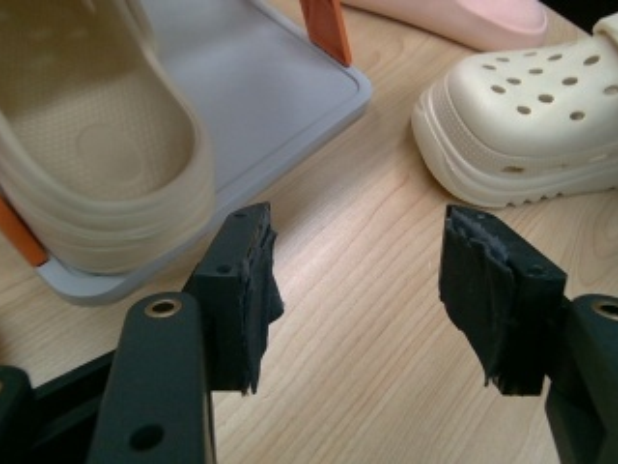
Operator: Find out if the point at (396, 345) is farther than 100 mm from the camera
Robot: Yep.
Operator: Find out if the point at (588, 265) is farther than 700 mm from the camera
Robot: Nope.
Operator: Find out if the point at (238, 292) is farther than 200 mm from the camera
Robot: Nope.
Operator: Find out if the point at (358, 97) is farther than 600 mm from the camera
Robot: Nope.
Operator: Find out if the point at (323, 211) is farther than 100 mm from the camera
Robot: Yep.
Operator: Find out if the point at (122, 281) is farther than 110 mm from the camera
Robot: Yep.
Operator: If you stretched a string from the point at (238, 292) straight to the point at (396, 345), how long would it be, in mm?
Robot: 162
Operator: The point at (122, 281) from the point at (588, 265), distance, in mm?
Robot: 284
